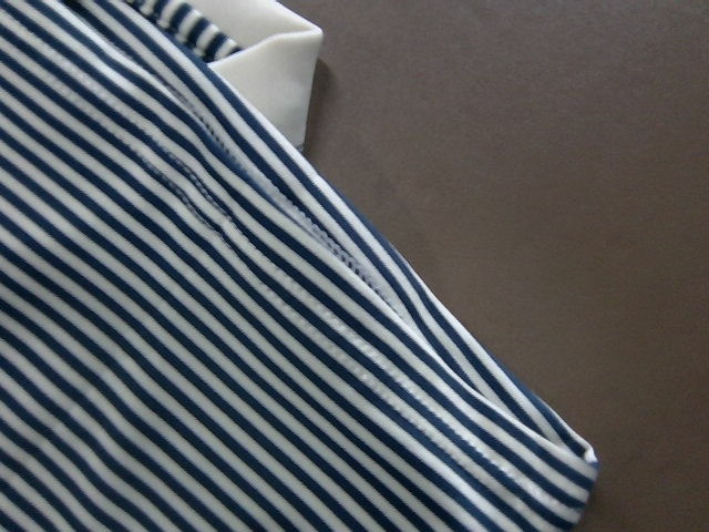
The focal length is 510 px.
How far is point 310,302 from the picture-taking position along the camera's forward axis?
5.79 inches

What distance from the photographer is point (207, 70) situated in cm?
15.0

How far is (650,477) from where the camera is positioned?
153 mm

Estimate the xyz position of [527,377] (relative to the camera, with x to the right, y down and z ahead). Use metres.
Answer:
(0.052, 0.034, 0.156)

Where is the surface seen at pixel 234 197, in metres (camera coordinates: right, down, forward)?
(-0.035, -0.019, 0.149)

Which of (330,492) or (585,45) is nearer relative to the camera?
(330,492)

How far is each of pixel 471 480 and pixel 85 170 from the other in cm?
14.2

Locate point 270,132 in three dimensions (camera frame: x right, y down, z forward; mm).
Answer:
(-25, -38, 149)

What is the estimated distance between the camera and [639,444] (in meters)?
0.15

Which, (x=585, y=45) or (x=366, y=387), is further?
(x=585, y=45)

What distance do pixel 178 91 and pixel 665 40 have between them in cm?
15.9

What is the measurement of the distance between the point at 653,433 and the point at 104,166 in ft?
0.60

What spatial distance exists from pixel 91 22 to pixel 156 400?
11.7 cm

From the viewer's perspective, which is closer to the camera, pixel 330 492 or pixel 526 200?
pixel 330 492

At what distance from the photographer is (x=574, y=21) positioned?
0.558 feet

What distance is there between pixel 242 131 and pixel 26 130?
0.212 ft

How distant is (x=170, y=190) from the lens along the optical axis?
15.1cm

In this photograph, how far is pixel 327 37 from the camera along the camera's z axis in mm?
166

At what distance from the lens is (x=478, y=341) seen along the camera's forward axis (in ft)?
0.50

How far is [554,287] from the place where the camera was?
0.16 meters

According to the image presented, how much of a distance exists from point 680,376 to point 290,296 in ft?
0.40
